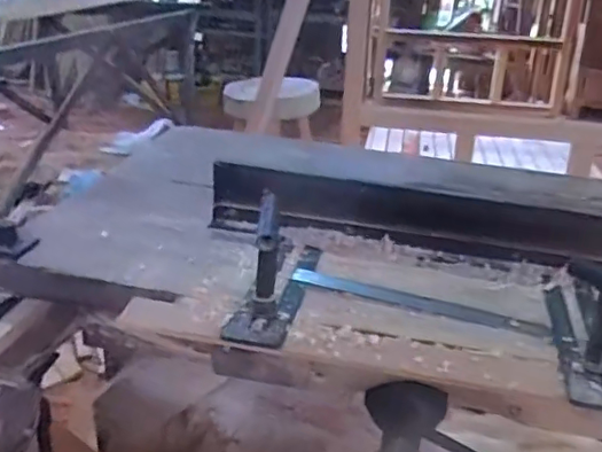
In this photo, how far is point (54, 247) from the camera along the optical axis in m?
0.80

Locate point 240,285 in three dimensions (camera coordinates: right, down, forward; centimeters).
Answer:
(-6.9, 6.7, 72.9)

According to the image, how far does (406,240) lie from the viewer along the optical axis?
827 mm

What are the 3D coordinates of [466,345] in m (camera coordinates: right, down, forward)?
(0.170, 0.123, 0.647)

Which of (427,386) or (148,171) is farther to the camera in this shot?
(148,171)

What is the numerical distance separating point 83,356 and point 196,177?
0.93m

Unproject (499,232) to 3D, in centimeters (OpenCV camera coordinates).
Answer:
(25.3, 0.8, 80.1)

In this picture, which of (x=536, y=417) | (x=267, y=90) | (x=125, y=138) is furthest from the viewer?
(x=125, y=138)

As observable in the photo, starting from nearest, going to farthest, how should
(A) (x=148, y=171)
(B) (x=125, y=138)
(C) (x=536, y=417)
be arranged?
(C) (x=536, y=417), (A) (x=148, y=171), (B) (x=125, y=138)

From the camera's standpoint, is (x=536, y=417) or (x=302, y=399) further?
(x=302, y=399)

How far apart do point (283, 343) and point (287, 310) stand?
0.05 meters

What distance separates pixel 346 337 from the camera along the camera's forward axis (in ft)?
2.10

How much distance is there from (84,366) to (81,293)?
1.02 meters

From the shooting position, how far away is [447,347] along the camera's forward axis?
64.4 cm

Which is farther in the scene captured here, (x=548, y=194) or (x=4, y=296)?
(x=548, y=194)

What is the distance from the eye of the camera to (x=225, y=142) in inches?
41.68

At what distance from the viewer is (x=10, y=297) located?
0.77 m

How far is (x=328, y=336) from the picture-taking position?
2.100 feet

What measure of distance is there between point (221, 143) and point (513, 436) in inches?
39.74

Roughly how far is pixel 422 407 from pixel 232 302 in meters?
0.23

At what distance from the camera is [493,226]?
80.3 centimetres

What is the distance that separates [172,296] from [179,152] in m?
0.39

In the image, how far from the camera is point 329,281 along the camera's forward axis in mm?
748
